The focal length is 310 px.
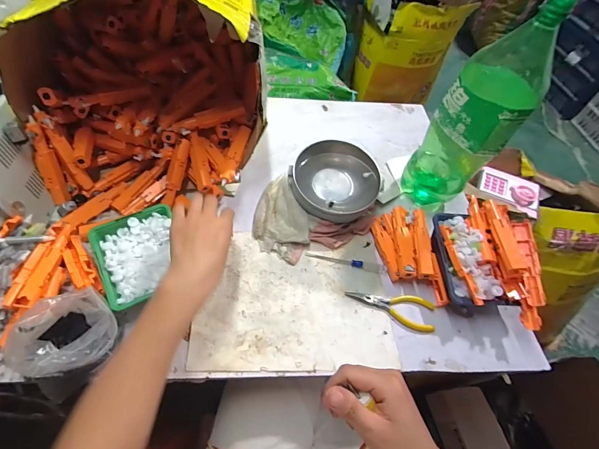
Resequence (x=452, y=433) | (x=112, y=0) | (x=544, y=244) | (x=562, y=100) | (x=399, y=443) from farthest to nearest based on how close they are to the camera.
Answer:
(x=562, y=100), (x=452, y=433), (x=544, y=244), (x=112, y=0), (x=399, y=443)

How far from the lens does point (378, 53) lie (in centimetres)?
105.8

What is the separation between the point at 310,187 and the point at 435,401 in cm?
71.9

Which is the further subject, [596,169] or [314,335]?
[596,169]

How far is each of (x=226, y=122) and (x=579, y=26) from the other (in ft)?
6.298

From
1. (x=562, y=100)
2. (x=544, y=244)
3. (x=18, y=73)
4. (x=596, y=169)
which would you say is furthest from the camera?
(x=562, y=100)

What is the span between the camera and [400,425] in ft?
0.879

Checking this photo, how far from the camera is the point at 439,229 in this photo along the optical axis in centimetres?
48.5

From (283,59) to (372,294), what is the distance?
0.618 metres

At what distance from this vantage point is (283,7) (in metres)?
0.925

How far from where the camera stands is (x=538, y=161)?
1.762 m

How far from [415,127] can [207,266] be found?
1.906ft

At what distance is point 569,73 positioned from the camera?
1.662 metres

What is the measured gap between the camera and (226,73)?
1.804 ft

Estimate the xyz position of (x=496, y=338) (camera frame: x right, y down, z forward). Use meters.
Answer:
(0.276, 0.161, 0.463)

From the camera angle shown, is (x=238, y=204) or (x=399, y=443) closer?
(x=399, y=443)

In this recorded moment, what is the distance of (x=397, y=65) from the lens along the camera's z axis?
3.549ft

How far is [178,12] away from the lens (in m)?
0.510

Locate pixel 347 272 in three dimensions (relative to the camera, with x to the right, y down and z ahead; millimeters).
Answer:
(72, 75, 493)

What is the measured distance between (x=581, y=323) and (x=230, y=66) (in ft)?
4.689

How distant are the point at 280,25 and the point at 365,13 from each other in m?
0.312

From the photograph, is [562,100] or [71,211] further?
[562,100]

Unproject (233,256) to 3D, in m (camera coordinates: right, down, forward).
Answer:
(-0.103, 0.050, 0.475)
